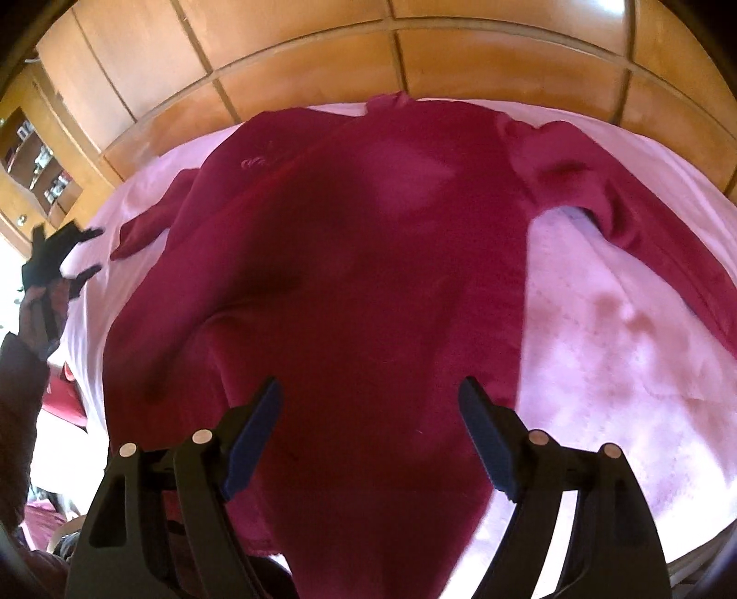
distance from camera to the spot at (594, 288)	17.0 centimetres.
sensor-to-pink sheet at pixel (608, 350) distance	14.8 centimetres.
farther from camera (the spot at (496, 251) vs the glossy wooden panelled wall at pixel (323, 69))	The glossy wooden panelled wall at pixel (323, 69).
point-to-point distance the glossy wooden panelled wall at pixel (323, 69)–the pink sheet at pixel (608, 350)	55.5 centimetres.
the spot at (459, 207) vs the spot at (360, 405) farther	The spot at (459, 207).
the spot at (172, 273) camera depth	17.7 centimetres.
